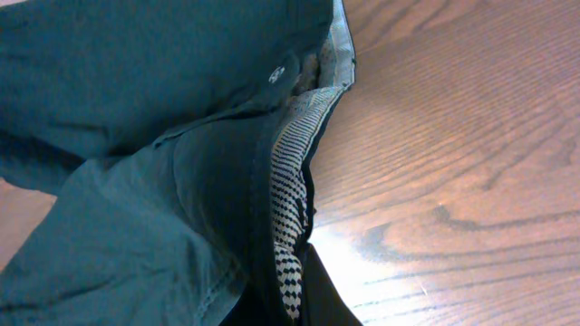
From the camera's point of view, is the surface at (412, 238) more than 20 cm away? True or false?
True.
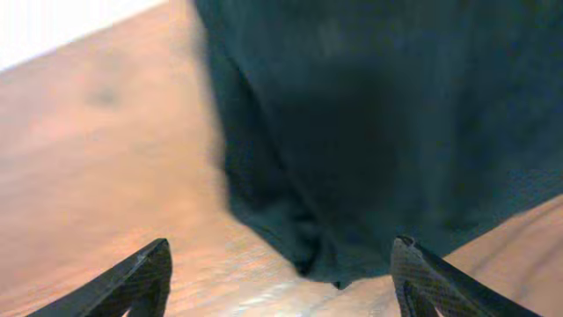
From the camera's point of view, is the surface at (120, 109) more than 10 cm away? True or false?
True.
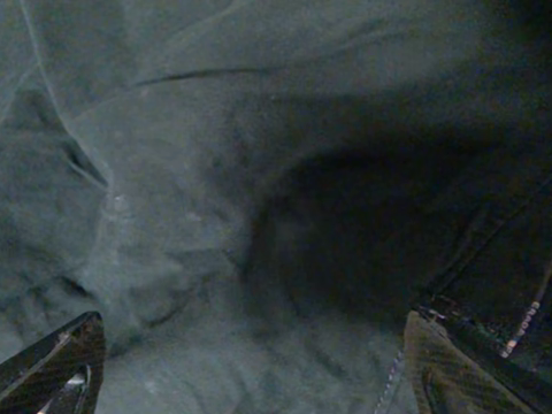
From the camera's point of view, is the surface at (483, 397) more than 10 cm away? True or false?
False.
